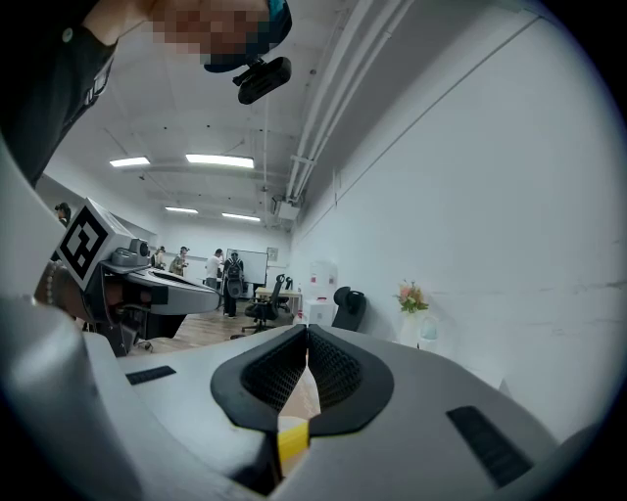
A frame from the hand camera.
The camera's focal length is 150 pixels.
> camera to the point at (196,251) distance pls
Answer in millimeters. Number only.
4381
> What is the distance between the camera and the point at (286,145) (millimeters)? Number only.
2527
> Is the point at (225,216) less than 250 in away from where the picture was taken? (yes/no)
Yes.
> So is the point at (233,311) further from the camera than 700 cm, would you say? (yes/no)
No.
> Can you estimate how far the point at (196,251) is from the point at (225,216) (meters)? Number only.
1.65
